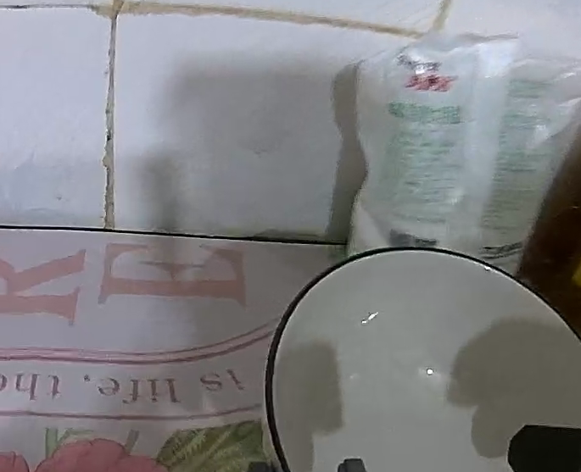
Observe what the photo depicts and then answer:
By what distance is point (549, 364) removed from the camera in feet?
0.640

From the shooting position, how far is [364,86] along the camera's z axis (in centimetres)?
28.0

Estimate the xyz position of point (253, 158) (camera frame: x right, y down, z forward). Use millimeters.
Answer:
(-19, -41, 328)

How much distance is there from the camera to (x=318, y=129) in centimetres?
31.9

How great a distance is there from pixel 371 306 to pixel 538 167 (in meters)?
0.153

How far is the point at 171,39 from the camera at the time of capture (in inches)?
10.95

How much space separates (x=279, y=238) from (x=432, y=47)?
143 mm

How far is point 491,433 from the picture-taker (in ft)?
0.648

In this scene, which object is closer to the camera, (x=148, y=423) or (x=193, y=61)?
(x=148, y=423)

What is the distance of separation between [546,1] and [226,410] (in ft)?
0.806

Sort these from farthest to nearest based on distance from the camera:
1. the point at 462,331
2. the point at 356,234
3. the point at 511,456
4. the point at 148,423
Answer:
the point at 356,234, the point at 148,423, the point at 462,331, the point at 511,456

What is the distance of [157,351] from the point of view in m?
0.285

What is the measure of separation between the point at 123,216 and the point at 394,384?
0.640 ft

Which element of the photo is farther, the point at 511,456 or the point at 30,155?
the point at 30,155

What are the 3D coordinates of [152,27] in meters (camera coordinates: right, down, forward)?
(-0.062, -0.096, 0.273)

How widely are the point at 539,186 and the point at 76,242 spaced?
0.245m

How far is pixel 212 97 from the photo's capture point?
301 millimetres

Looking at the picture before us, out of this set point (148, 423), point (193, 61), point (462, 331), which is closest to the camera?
point (462, 331)

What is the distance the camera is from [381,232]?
0.309 m

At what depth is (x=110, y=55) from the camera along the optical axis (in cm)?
28.0

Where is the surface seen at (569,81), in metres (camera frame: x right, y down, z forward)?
(0.136, -0.080, 0.287)

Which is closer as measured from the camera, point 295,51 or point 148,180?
point 295,51

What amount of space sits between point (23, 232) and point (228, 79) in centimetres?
13.8
